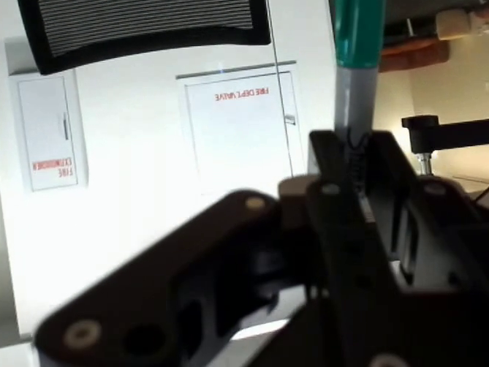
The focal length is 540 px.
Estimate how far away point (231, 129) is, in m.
3.62
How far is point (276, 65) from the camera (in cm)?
371.3
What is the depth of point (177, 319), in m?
0.09
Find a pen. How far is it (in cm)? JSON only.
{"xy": [359, 115], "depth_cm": 15.1}
